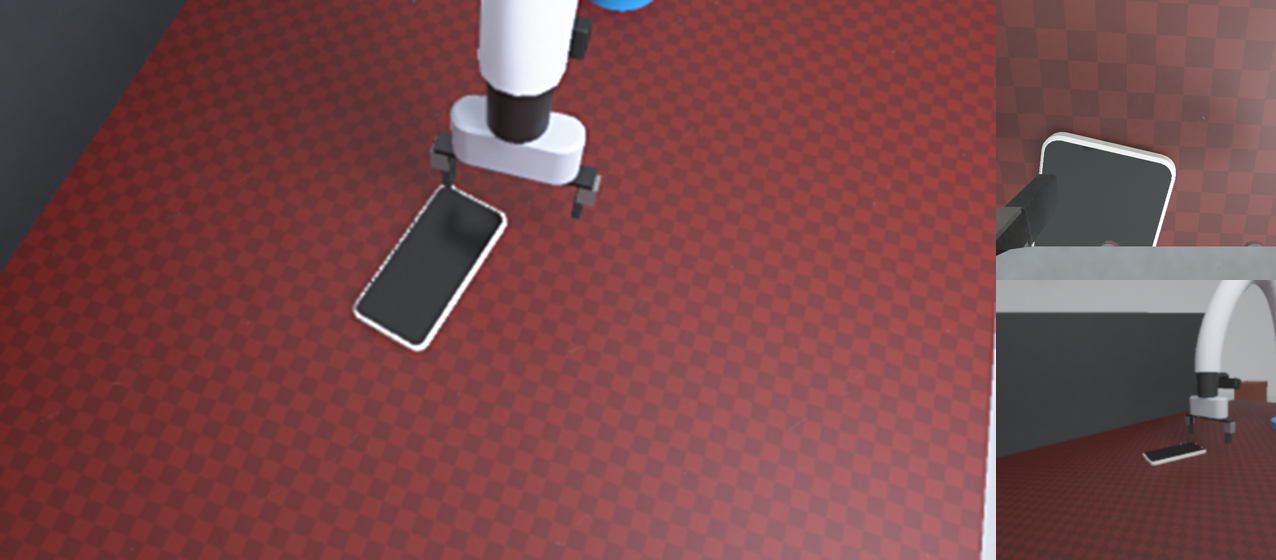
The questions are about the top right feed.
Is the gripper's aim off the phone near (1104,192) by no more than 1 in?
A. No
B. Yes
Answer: A. No
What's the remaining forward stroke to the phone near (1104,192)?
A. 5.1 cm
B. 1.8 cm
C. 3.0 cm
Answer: C. 3.0 cm
